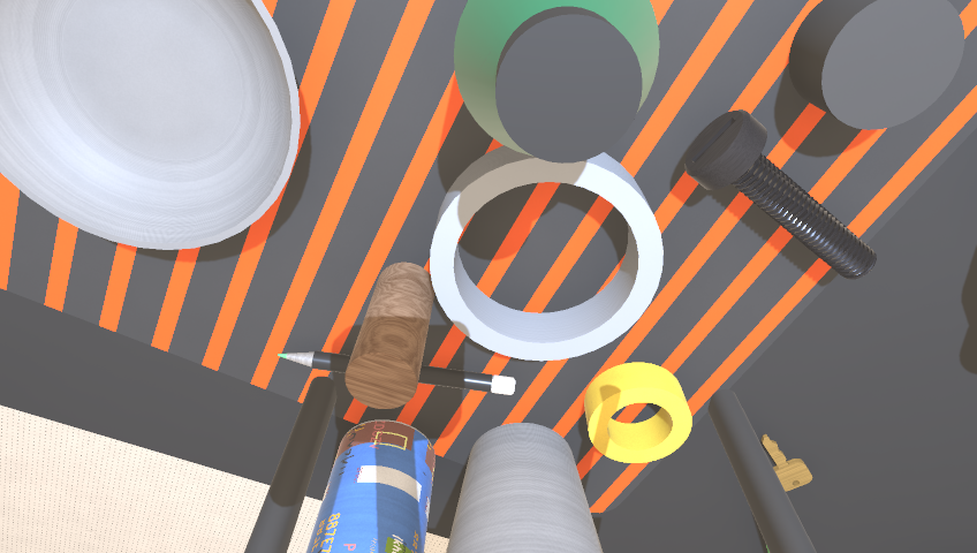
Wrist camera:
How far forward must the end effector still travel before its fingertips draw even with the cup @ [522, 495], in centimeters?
5.7 centimeters.

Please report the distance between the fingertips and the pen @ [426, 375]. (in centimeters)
13.7 centimeters.

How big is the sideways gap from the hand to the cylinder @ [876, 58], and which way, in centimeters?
Right 11.9 centimeters.

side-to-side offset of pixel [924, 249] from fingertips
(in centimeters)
Right 18.3 centimeters.

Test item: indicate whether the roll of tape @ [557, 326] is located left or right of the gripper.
Right.

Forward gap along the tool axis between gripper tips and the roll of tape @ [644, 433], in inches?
4.0 inches.

